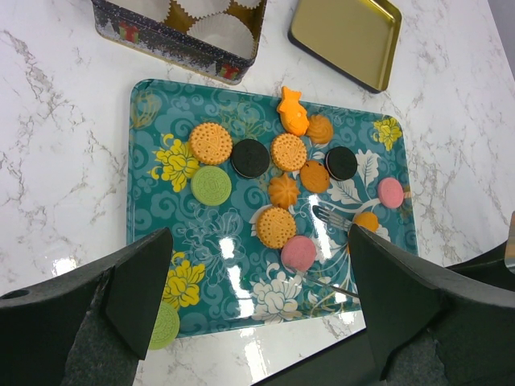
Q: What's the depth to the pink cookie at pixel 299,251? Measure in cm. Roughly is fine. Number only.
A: 36
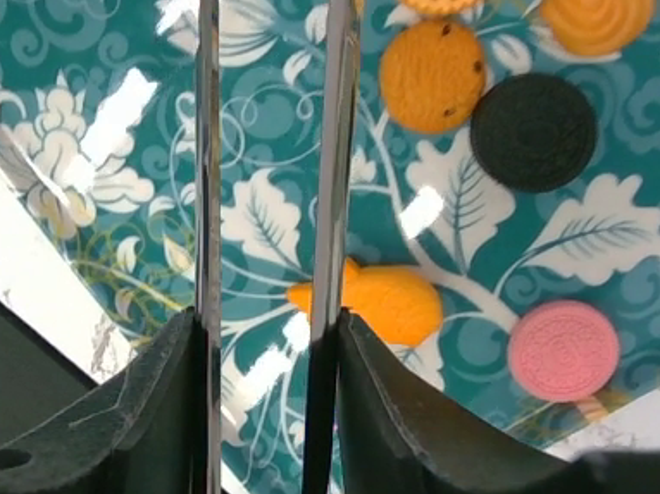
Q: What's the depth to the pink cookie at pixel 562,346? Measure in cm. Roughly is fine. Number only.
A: 28
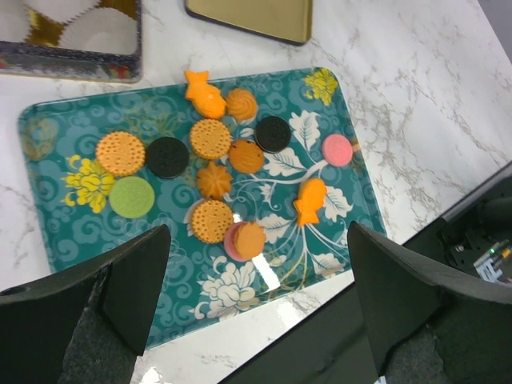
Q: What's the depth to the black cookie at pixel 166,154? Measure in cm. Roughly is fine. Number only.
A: 34
